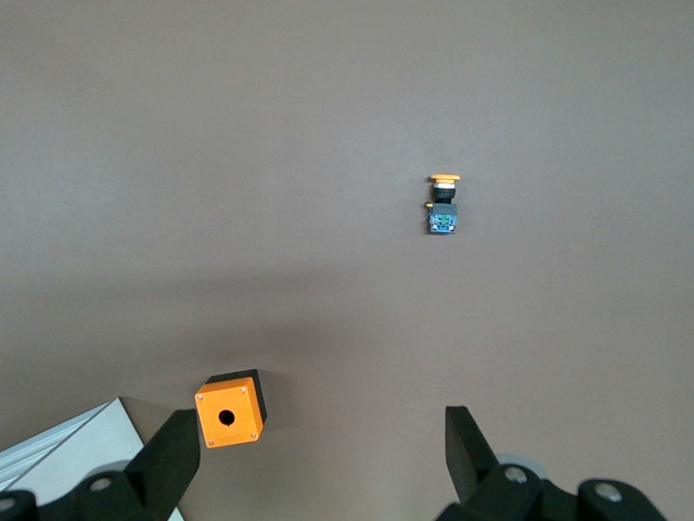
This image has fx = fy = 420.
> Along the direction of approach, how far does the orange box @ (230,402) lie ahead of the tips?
Looks like 369 millimeters.
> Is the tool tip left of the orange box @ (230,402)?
Nope.
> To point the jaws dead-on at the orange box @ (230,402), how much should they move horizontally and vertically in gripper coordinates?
Go 142 millimeters left and 167 millimeters down.
